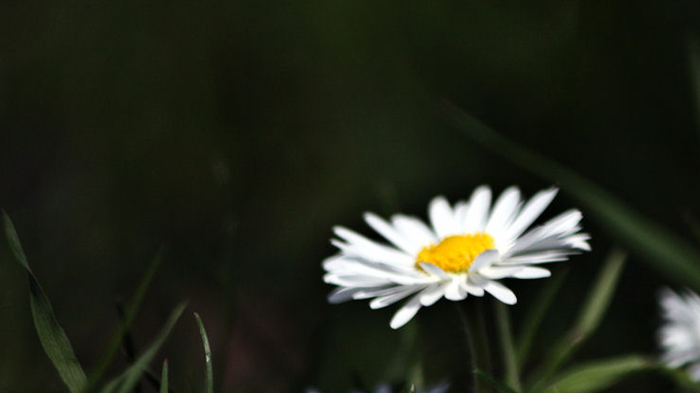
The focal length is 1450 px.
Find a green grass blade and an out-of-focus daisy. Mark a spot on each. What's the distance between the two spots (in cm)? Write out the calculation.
Green grass blade: at (65, 364), depth: about 14.2 cm
Out-of-focus daisy: at (452, 253), depth: about 15.5 cm
Offset across the image: about 4.0 cm
Depth offset = 15.5 - 14.2 = 1.3 cm
Distance = sqrt(offset across the image^2 + depth offset^2) = sqrt(4.0^2 + 1.3^2) = 4.2 cm
